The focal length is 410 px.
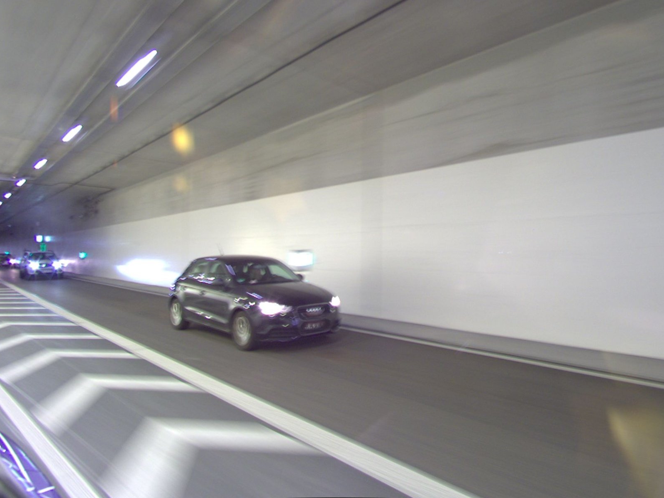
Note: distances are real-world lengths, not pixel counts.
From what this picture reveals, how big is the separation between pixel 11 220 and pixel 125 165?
103 feet

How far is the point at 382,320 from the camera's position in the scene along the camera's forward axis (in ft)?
28.9

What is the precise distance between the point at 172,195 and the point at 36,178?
6.55 metres

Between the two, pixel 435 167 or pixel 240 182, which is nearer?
pixel 435 167

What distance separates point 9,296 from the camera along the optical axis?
17997 mm

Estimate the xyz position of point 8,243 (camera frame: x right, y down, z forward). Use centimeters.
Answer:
(-4916, -81, 6399)

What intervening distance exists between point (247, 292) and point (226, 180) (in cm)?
754

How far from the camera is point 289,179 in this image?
11356 mm

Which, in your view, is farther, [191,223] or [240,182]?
[191,223]

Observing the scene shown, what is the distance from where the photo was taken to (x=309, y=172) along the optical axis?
422 inches

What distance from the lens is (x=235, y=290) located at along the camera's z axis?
7328 millimetres

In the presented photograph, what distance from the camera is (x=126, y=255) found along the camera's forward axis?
2187 centimetres

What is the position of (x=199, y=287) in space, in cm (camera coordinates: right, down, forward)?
(-234, 66, 735)

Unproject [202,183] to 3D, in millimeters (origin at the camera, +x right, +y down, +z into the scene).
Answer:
(-4776, -2345, 15371)

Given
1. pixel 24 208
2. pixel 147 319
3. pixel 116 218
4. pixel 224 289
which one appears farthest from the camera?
pixel 24 208

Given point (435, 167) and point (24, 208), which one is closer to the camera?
point (435, 167)

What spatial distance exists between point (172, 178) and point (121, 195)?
7007 mm

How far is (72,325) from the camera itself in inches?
398

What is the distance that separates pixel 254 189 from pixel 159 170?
5.78 metres

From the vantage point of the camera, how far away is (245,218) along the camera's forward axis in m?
13.1

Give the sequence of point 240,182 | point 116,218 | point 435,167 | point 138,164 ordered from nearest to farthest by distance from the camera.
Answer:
point 435,167, point 240,182, point 138,164, point 116,218

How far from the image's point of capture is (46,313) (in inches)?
486

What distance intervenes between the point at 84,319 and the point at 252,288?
6321mm
